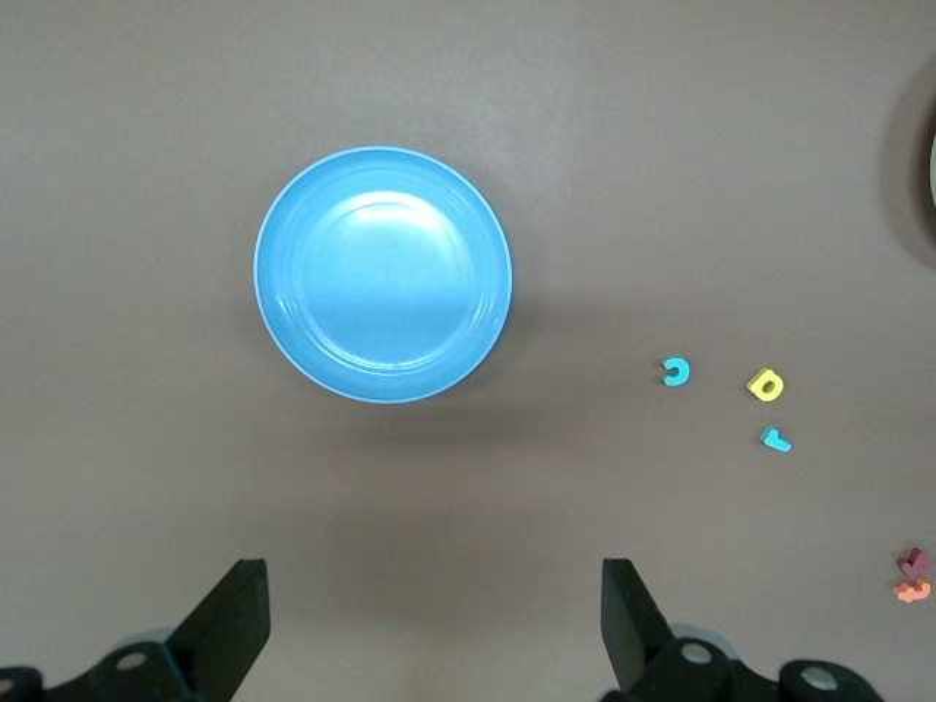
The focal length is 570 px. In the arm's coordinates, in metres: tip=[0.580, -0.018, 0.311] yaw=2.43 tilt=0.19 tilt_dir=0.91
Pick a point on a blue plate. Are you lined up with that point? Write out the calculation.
Blue plate: pixel (382, 262)
Going straight down, the gripper lands at: (455, 327)
Gap right in the picture ≈ -0.058 m
Gap up in the picture ≈ 0.055 m
Picture right, in the arm's axes = (cos(yaw), sin(yaw)) = (cos(2.43), sin(2.43)) = (-0.757, 0.653)
Picture up, in the arm's axes = (-sin(yaw), cos(yaw)) = (-0.653, -0.757)
Move = gap right × picture right + gap up × picture up = -0.058 × (-0.757, 0.653) + 0.055 × (-0.653, -0.757) = (0.008, -0.080) m
Goal = tip + move = (0.580, -0.018) + (0.008, -0.080) = (0.588, -0.098) m
Length of the move = √(0.008² + (-0.080)²) = 0.080 m
Lined up (within 0.02 m)? 0.080 ≥ 0.02, so no
